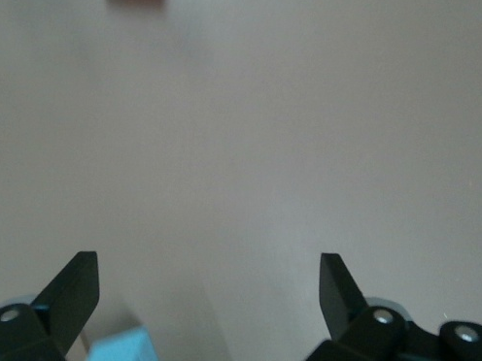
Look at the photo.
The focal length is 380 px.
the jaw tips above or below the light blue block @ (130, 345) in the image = above
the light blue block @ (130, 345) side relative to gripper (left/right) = left
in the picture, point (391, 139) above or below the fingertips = above
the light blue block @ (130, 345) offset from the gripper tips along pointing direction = 8.2 inches
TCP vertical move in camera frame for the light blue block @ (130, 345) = down
